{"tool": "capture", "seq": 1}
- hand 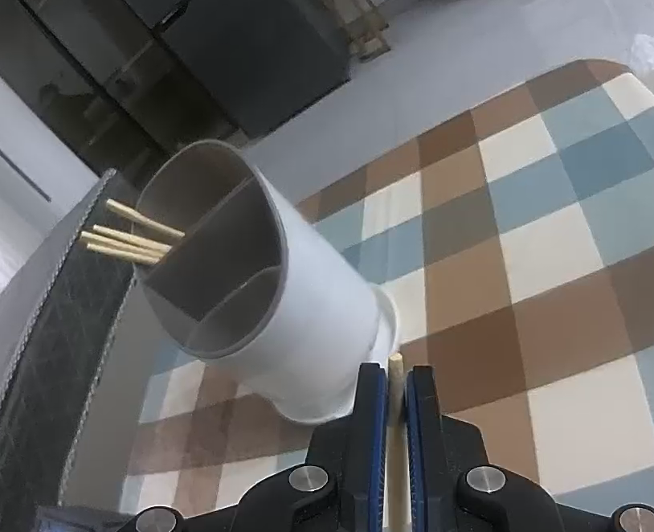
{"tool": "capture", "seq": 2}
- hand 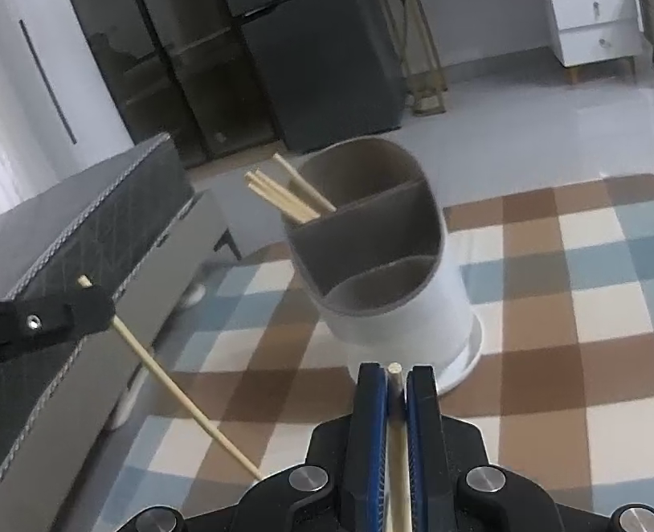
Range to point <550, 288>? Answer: 0.411 m.
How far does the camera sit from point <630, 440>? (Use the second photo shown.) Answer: 0.266 m.
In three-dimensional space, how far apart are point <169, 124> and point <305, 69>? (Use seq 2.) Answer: About 0.793 m, straight-line.
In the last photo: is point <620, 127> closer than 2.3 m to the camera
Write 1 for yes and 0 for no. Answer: 1
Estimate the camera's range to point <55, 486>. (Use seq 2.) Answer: The camera is 0.734 m from point <55, 486>.
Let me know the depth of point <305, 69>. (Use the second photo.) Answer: 1.833 m or so.
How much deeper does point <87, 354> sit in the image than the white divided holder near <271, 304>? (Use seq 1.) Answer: Depth difference is 0.678 m.
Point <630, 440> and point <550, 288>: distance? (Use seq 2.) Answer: roughly 0.174 m
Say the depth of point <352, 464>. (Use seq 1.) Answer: About 0.084 m.
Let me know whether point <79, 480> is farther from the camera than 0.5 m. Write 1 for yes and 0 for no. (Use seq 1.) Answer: 1
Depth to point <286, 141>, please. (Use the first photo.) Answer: 1.808 m or so.
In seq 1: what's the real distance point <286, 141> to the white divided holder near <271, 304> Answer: It comes to 1.623 m.
